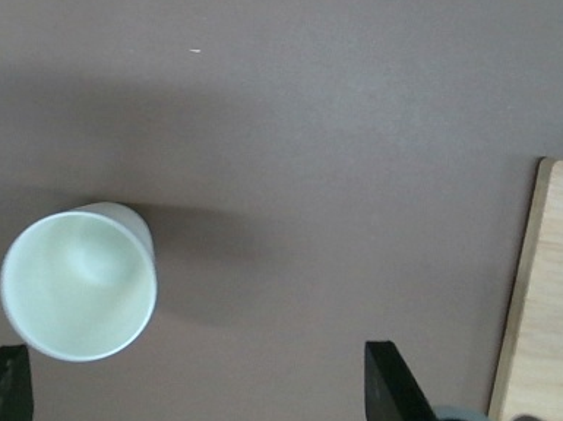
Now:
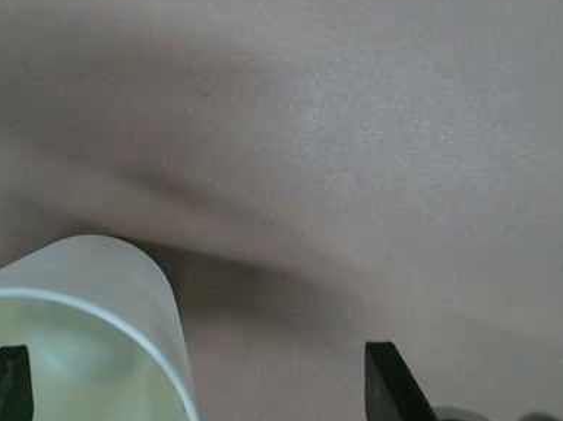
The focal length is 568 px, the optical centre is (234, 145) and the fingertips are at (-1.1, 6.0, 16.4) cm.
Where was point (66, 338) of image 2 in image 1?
[95, 259]
